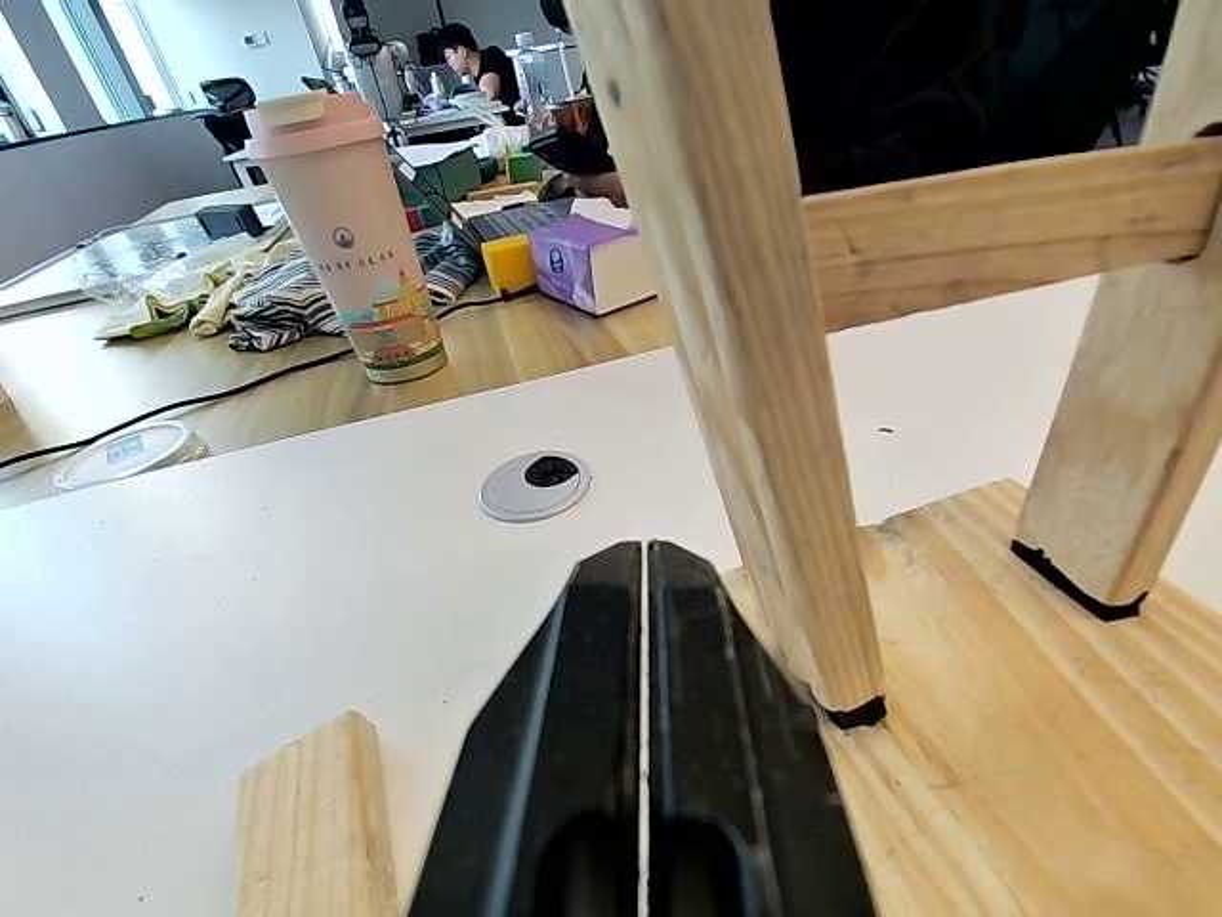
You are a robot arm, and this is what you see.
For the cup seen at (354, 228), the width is seven centimetres.
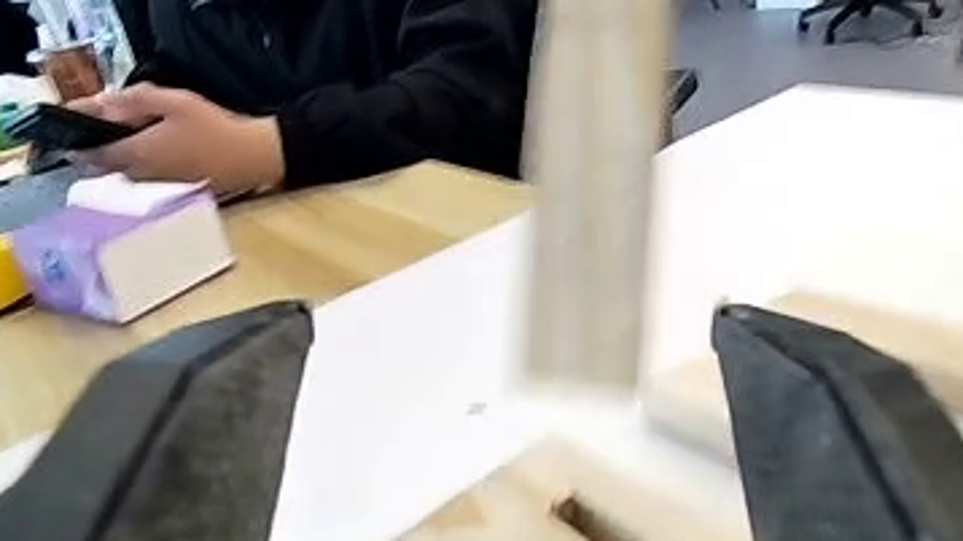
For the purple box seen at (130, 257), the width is fourteen centimetres.
